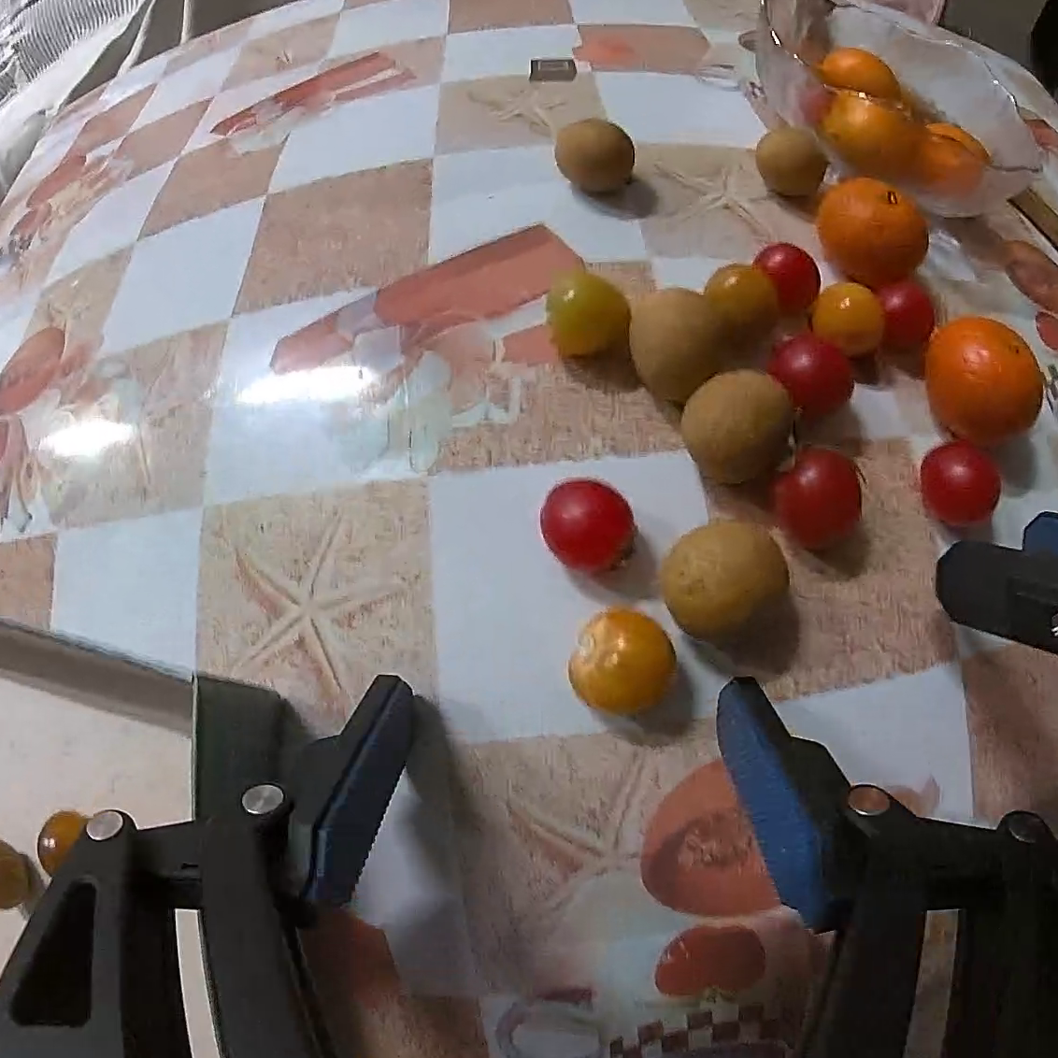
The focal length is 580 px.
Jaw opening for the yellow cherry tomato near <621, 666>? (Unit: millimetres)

20 millimetres

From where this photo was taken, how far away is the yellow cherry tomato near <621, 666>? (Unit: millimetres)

107 millimetres

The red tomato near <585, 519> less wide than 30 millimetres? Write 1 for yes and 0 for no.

1

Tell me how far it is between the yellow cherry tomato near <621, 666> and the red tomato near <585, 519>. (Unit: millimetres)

31 millimetres

